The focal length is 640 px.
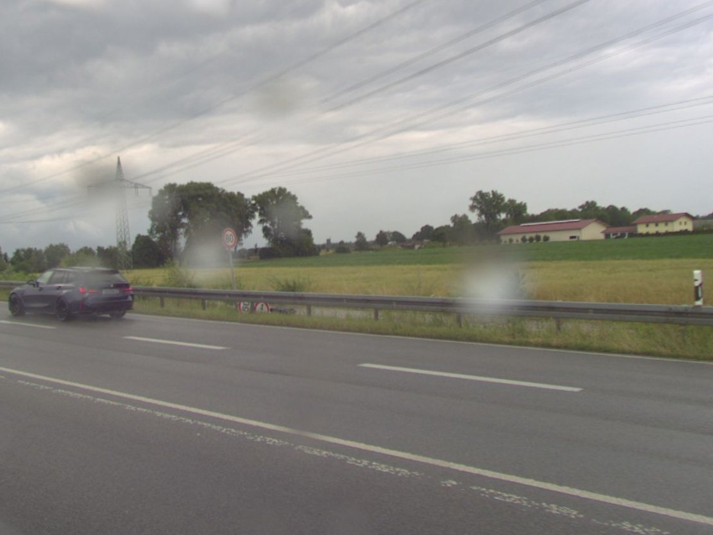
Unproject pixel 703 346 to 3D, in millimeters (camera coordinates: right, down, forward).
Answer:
(5380, 1204, 11059)

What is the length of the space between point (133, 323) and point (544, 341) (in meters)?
9.15

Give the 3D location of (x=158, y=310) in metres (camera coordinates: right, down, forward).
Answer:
(-4.79, 1.02, 14.96)

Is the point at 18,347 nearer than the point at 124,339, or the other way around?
the point at 18,347

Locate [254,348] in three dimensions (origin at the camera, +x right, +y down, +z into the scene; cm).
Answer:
(-186, 143, 1144)

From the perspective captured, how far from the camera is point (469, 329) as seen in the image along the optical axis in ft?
42.8

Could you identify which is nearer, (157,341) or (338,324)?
(157,341)

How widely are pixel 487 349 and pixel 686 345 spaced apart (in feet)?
10.1

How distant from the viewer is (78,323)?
50.1ft

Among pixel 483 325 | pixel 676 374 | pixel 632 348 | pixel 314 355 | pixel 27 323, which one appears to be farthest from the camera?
pixel 27 323

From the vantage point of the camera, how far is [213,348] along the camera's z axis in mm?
11152

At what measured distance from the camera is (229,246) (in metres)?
18.1

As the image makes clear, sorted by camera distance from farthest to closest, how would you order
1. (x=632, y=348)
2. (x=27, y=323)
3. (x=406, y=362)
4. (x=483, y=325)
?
(x=27, y=323), (x=483, y=325), (x=632, y=348), (x=406, y=362)

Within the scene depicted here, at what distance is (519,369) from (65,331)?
1025 cm

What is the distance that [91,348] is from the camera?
11.0m

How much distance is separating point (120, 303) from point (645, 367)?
1068 cm

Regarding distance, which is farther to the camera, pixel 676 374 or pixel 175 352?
pixel 175 352

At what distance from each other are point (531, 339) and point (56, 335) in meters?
9.69

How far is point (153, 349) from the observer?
11.0 meters

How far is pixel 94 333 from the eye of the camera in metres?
13.5

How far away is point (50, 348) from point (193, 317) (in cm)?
628

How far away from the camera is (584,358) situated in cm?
1048

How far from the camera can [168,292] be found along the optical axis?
15.5 m
